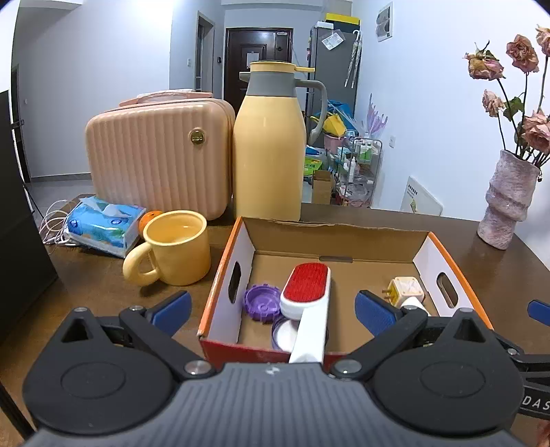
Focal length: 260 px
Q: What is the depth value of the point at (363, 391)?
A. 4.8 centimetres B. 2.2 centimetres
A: A. 4.8 centimetres
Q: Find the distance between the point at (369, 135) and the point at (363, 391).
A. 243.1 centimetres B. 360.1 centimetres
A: A. 243.1 centimetres
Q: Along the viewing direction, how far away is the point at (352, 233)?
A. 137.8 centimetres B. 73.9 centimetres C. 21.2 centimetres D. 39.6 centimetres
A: D. 39.6 centimetres
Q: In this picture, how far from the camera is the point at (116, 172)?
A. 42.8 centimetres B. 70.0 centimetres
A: A. 42.8 centimetres
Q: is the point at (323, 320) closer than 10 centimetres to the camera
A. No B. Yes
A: A. No
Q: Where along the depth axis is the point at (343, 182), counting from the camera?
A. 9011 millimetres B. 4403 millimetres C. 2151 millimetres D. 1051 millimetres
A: C. 2151 millimetres
